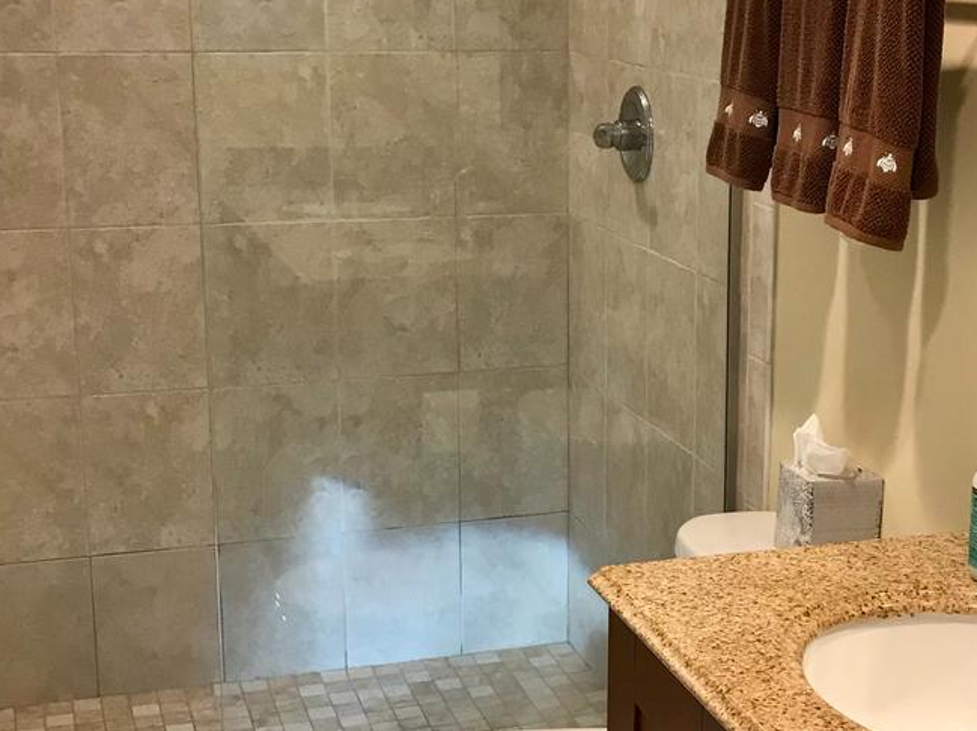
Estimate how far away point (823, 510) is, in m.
2.52
